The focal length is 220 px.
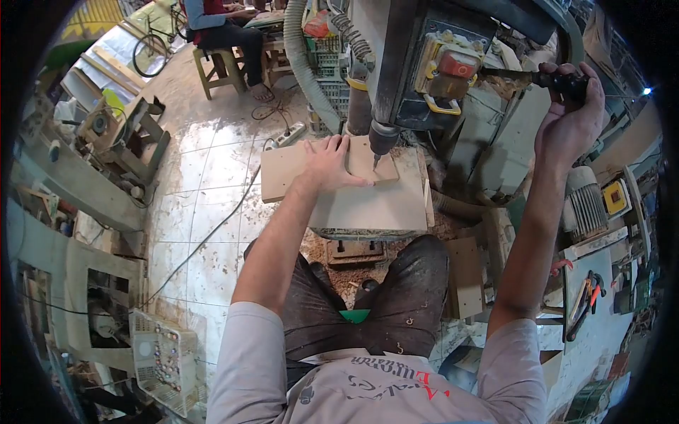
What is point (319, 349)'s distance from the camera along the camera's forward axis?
16.06 inches

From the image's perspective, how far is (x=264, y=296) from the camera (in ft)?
0.892

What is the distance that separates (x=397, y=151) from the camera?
496mm

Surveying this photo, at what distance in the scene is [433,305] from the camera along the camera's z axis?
465 millimetres

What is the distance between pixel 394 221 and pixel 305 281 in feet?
0.831

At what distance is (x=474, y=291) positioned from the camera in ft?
2.141

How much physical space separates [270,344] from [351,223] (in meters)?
0.285

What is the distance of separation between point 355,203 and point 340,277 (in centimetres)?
50.6

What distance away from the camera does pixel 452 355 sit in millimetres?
756

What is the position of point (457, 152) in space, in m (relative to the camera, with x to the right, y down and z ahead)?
(0.572, -0.316, 0.926)

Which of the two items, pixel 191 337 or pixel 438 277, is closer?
pixel 438 277

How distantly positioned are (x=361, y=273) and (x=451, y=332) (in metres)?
0.521

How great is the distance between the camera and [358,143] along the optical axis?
1.561 ft

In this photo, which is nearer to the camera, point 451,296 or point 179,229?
point 451,296

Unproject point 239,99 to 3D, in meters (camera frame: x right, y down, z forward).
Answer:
(-0.716, -0.829, 1.247)

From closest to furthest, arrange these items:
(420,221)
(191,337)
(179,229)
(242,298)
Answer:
(242,298)
(420,221)
(191,337)
(179,229)

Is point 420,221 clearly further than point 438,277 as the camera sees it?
No

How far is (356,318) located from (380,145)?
43.1 cm

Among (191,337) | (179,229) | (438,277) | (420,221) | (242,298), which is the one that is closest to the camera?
(242,298)

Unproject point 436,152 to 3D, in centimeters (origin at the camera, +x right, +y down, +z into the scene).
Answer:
(49.2, -33.2, 100.7)

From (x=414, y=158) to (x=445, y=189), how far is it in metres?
0.673

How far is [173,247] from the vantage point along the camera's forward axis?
88.2cm

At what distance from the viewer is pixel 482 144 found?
0.865m
